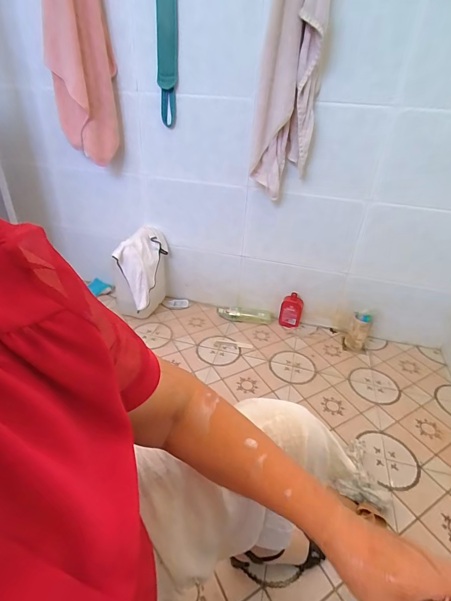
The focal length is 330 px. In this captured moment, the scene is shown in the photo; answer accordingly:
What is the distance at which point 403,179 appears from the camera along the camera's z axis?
108.7 centimetres

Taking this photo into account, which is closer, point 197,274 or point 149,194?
point 149,194

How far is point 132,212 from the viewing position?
141.5 cm

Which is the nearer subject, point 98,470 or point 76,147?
point 98,470

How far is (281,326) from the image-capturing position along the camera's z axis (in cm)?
143.0

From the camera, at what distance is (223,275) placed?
1.469 m

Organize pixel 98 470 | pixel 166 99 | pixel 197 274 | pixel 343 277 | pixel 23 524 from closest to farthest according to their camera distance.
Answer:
pixel 23 524, pixel 98 470, pixel 166 99, pixel 343 277, pixel 197 274

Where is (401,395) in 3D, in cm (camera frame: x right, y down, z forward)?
(61.4, 33.0, 114.5)

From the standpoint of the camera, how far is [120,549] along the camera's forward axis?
224mm

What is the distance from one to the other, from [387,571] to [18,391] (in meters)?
0.336

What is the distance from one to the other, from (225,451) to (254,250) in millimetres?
1089

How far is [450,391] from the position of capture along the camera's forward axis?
115.2cm

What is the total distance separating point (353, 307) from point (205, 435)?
1.146 meters

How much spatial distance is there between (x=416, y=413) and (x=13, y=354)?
1.209 m

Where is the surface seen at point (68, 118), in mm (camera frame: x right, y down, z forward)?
(-566, -657, 1162)

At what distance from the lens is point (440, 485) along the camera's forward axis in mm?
884

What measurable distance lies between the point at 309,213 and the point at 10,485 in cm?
120.1

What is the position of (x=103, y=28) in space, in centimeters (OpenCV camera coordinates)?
(-39.3, -87.7, 103.7)

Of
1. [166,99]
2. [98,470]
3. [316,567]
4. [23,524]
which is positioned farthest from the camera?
[166,99]

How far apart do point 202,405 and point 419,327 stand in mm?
1239

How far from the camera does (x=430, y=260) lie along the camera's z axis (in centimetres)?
118.3

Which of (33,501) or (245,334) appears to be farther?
(245,334)

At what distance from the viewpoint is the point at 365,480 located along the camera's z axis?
83.0 cm
